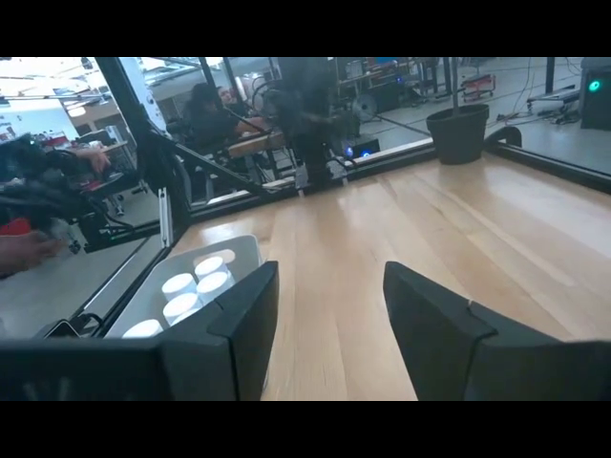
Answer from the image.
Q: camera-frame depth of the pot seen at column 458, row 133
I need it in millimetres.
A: 613
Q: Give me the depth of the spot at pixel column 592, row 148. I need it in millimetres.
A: 2530
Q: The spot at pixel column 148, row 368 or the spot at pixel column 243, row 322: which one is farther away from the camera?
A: spot at pixel column 243, row 322
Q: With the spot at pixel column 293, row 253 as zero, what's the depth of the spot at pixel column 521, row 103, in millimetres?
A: 3558
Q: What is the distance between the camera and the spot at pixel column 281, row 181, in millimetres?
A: 832
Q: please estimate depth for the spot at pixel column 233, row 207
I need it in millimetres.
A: 781
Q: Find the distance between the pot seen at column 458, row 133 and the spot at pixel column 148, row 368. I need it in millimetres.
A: 694
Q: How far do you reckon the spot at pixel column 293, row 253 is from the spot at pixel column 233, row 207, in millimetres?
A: 334
